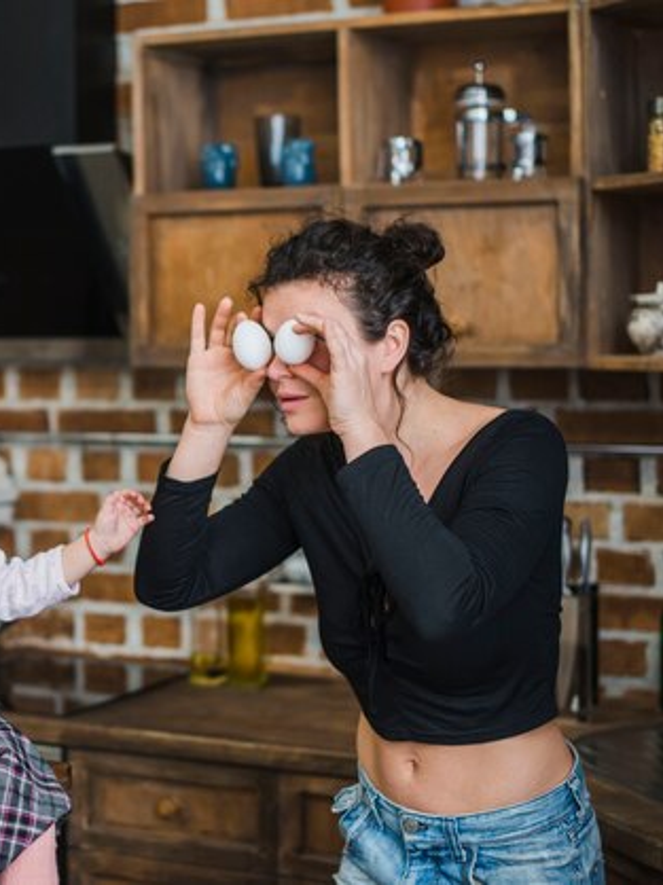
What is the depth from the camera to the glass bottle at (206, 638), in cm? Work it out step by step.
Edge pixels: (208, 604), (208, 686)
Real size parallel to the image plane ≈ 17.2 cm
Size in pixels = 686 - 604 = 82 px
Focal length ≈ 1750 px
Depth = focal length × real size / size in pixels = 1750 × 17.2 / 82 = 367.1 cm
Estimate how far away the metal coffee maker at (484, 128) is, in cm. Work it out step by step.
Edge pixels: (478, 61), (481, 180)
Real size parallel to the image plane ≈ 21.1 cm
Size in pixels = √((481 - 478)² + (180 - 61)²) = 119 px
Depth = focal length × real size / size in pixels = 1750 × 21.1 / 119 = 310.3 cm
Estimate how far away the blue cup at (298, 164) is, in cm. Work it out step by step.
Edge pixels: (298, 136), (298, 186)
Real size parallel to the image plane ≈ 9.2 cm
Size in pixels = 186 - 136 = 50 px
Depth = focal length × real size / size in pixels = 1750 × 9.2 / 50 = 322.0 cm
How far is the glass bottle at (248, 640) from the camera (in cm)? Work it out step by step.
Edge pixels: (245, 588), (246, 684)
Real size parallel to the image plane ≈ 19.3 cm
Size in pixels = √((246 - 245)² + (684 - 588)²) = 96 px
Depth = focal length × real size / size in pixels = 1750 × 19.3 / 96 = 351.8 cm
